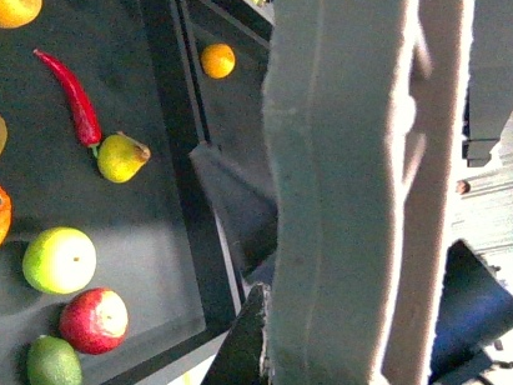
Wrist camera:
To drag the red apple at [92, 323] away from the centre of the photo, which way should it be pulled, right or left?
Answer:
left
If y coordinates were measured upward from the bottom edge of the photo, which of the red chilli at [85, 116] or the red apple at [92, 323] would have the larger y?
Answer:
the red chilli
